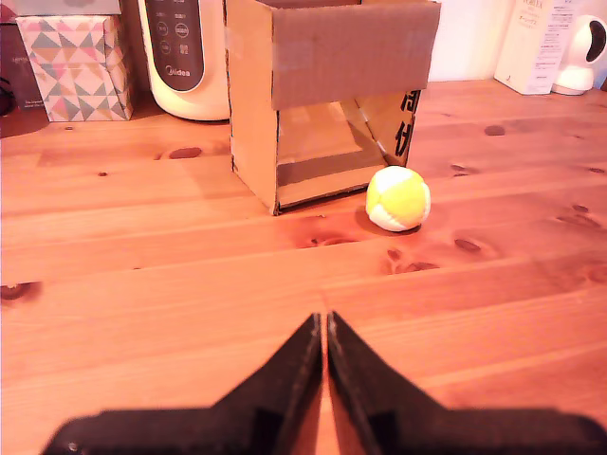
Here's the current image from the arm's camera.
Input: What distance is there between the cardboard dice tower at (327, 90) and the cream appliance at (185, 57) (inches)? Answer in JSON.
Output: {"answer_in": 9.0}
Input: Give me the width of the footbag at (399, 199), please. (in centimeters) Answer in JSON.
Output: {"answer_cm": 5.5}
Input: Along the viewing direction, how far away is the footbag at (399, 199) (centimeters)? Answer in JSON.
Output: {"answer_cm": 36.6}
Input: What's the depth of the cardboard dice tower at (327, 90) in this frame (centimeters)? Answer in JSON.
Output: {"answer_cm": 36.2}
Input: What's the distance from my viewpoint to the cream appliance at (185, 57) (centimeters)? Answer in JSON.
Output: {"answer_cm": 50.1}
